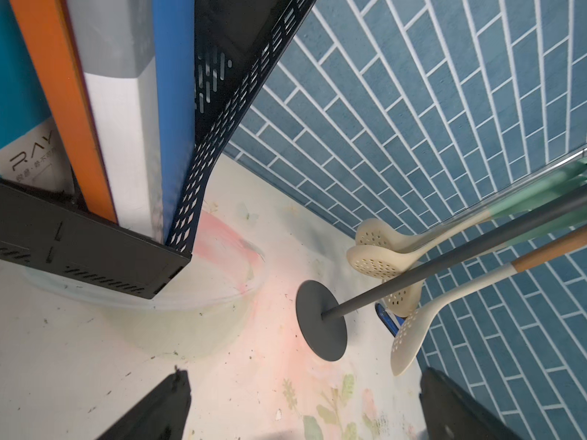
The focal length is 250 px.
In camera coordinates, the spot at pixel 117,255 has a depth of 8 in.
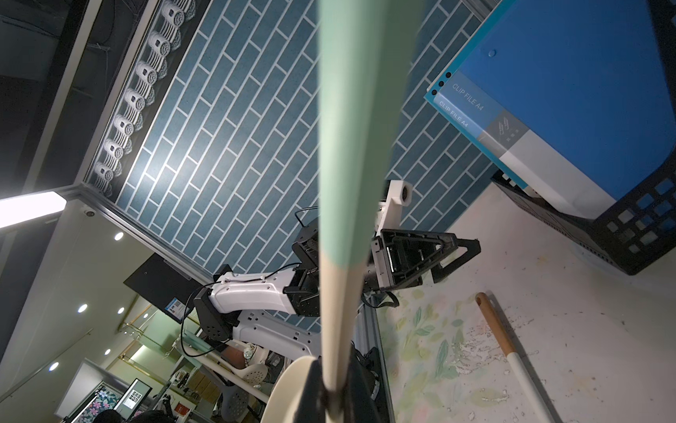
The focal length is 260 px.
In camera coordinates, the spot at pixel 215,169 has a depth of 30 in.
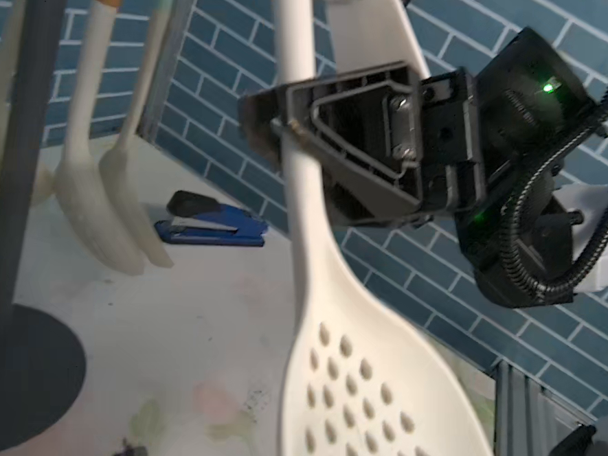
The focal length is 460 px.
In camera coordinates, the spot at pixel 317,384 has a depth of 6 in.
